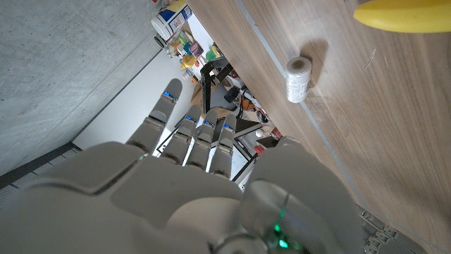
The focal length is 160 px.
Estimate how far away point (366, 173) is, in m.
0.479
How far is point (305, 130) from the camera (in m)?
0.572
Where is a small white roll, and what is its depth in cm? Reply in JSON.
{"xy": [298, 73], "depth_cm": 32.1}
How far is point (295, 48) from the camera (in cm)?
33.8
